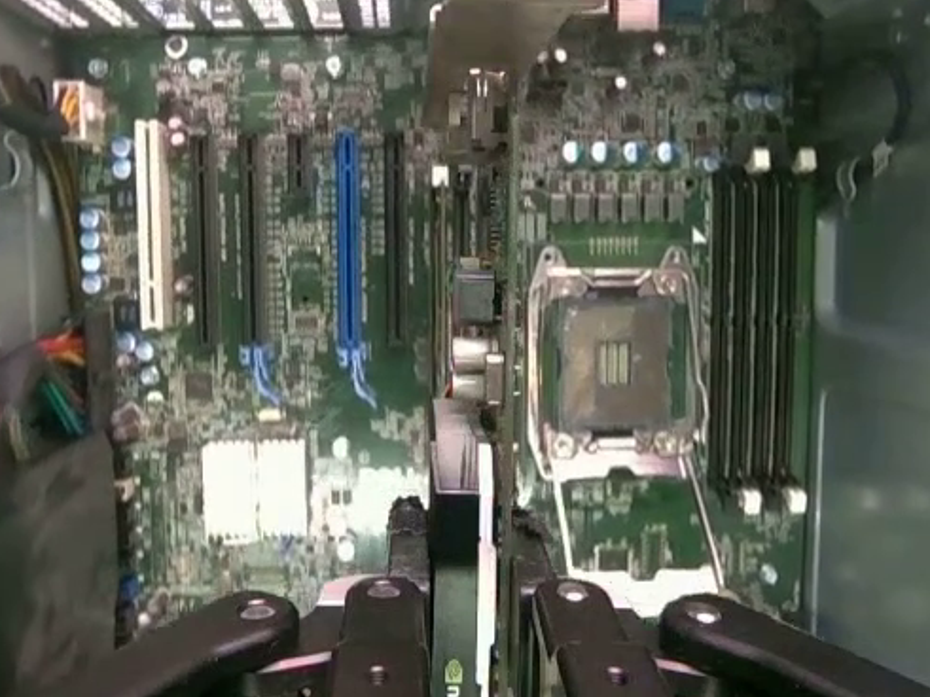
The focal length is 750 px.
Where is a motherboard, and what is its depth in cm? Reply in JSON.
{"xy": [281, 232], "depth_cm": 32.2}
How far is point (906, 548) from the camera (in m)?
0.273
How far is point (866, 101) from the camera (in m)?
0.294
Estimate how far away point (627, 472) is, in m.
0.323
